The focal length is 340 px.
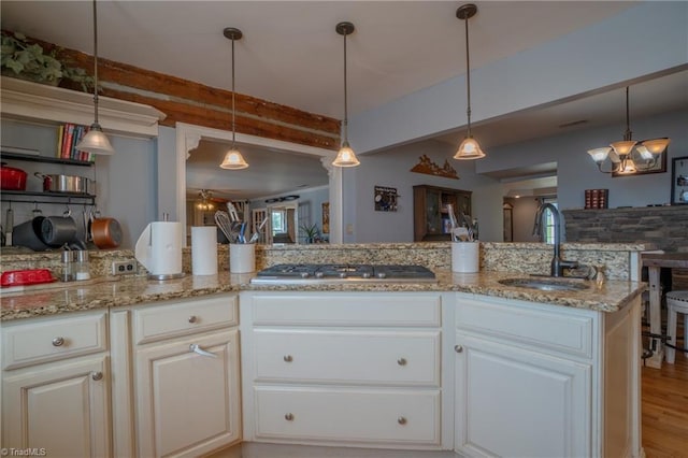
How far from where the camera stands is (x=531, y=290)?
4.30 feet

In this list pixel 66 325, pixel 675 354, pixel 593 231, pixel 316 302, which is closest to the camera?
pixel 66 325

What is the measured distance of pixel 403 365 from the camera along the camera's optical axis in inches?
60.3

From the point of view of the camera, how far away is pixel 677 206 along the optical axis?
3900mm

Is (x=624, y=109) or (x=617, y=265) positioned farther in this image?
(x=624, y=109)

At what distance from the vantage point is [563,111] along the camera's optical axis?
12.6 feet

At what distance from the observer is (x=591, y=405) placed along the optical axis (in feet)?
3.81

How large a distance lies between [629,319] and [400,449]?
3.82 feet

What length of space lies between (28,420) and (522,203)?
11.1 meters

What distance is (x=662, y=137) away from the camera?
405 centimetres

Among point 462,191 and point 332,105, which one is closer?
point 332,105

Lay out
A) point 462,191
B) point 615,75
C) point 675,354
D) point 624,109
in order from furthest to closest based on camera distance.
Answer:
point 462,191
point 624,109
point 675,354
point 615,75

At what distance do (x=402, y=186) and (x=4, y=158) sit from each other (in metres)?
3.85

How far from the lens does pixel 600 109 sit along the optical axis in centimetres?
379

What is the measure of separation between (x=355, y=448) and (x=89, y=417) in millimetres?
1106

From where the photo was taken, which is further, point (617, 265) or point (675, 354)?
point (675, 354)

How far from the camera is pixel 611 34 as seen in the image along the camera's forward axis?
2.14 meters

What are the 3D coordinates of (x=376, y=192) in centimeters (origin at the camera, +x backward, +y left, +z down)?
(-424, -41, -45)

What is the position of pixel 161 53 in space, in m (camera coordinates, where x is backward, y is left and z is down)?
(-2.52, 1.37, -1.32)

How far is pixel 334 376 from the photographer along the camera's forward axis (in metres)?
1.57

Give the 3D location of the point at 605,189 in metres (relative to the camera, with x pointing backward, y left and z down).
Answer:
(-4.49, -3.49, -0.52)

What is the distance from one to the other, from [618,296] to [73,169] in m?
3.32

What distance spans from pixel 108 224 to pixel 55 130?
33.4 inches
